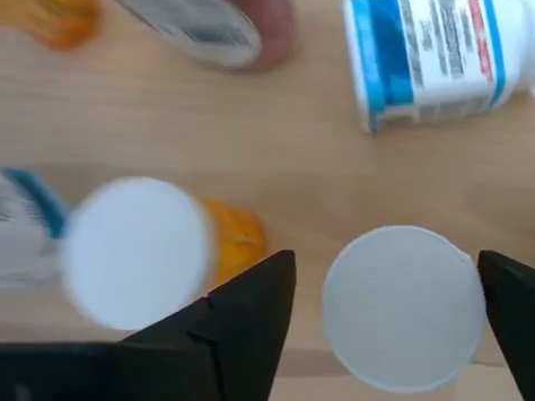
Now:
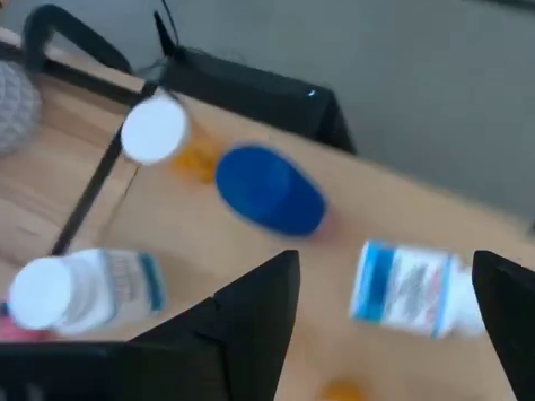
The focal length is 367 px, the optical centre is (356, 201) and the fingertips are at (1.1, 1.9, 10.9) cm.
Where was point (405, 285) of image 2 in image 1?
[429, 31]
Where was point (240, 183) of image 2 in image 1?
out of view
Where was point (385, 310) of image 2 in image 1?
[413, 79]
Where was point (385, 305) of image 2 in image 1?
[411, 73]
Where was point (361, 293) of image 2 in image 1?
[367, 69]
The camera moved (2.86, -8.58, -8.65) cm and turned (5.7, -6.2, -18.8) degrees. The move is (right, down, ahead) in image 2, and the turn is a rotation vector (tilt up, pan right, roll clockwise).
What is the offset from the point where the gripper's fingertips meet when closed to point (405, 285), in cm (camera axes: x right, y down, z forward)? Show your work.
In image 1: (429, 31)
Lens distortion: small
Corrected for the turn = (429, 31) rotated by (-5.7, 6.2, 18.8) degrees = (513, 106)
Parallax in y = 106 - 285 = -179 px
Pixels from centre = 106 - 201 = -95 px
Depth = (focal length · move down - pixels from centre · move ahead) / parallax = (367 · (-8.58) - (-95) · (-8.65)) / (-179) = (-3148.86 - 821.75) / (-179) = -3970.61 / (-179) = 22.2 cm
Right of the camera = (x - centre x) · depth / focal length = (405 - 356) · 22.2 / 367 = 3.0 cm
Down from the camera = (y - centre y) · depth / focal length = (285 - 201) · 22.2 / 367 = 5.1 cm
From the fingertips = (right, down, depth) - fingertips = (3.0, 5.1, 22.2) - (1.1, 1.9, 10.9) = (1.9, 3.2, 11.3) cm
Is that point where the fingertips would close? no
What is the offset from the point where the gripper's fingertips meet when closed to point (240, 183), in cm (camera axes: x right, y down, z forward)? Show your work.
In image 1: out of view, so can't triangulate
Depth ≈ 19.4 cm
Right of the camera = (x - centre x) · depth / focal length = (240 - 356) · 19.4 / 367 = -6.1 cm
Down from the camera = (y - centre y) · depth / focal length = (183 - 201) · 19.4 / 367 = -1.0 cm
From the fingertips = (right, down, depth) - fingertips = (-6.1, -1.0, 19.4) - (1.1, 1.9, 10.9) = (-7.2, -2.9, 8.5) cm
Is that point where the fingertips would close? no
